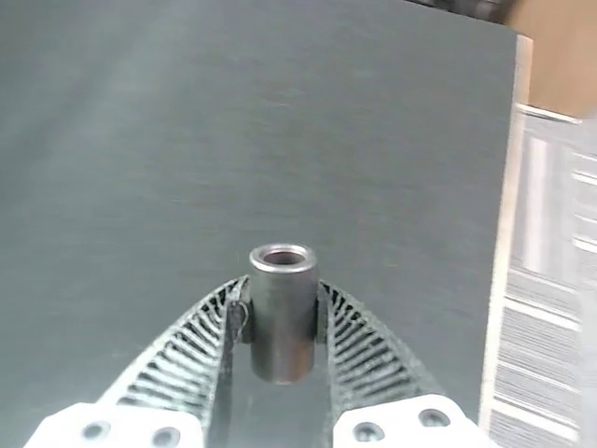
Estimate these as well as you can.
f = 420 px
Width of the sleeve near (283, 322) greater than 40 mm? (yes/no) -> no
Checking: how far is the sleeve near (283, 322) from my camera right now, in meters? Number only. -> 0.119
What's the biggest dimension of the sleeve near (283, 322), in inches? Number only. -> 1.6
